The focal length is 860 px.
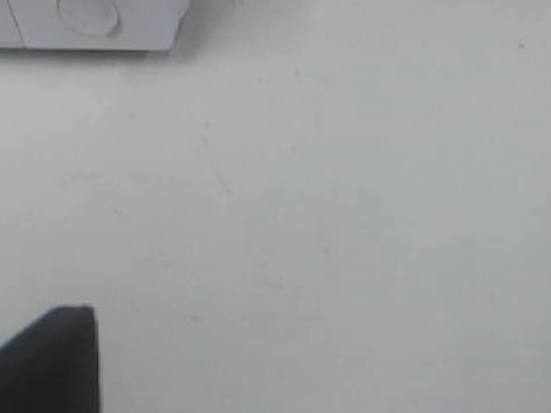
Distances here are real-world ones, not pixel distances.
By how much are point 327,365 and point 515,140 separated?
0.182 metres

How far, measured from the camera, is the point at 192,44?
570mm

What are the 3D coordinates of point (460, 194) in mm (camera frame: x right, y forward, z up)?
(103, 474, 7)

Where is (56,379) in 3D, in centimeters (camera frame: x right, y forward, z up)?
(-2.5, 10.6, -2.0)

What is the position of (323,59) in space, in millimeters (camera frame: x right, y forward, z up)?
(31, 554, 95)

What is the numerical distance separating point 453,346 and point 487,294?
0.117 feet

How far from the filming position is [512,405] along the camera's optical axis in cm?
39.5

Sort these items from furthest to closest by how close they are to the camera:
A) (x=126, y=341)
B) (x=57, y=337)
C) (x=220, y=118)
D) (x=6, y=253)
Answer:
1. (x=220, y=118)
2. (x=6, y=253)
3. (x=126, y=341)
4. (x=57, y=337)

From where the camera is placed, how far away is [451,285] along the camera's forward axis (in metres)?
0.437

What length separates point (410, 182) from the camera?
48.2 centimetres

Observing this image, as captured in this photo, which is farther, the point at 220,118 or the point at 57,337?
the point at 220,118

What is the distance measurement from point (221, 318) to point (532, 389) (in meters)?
0.153

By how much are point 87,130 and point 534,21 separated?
0.985 feet

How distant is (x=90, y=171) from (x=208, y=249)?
92mm

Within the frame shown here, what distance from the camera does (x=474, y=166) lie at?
0.486 m

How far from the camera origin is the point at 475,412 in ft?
1.293

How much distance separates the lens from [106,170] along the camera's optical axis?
0.505m

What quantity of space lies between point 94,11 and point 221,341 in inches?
8.71

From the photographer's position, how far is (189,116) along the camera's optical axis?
0.527 metres

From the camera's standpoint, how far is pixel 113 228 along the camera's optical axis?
1.569 feet

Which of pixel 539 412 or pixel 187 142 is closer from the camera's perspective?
pixel 539 412

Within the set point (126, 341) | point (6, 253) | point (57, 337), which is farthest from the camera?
point (6, 253)

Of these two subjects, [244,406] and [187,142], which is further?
[187,142]
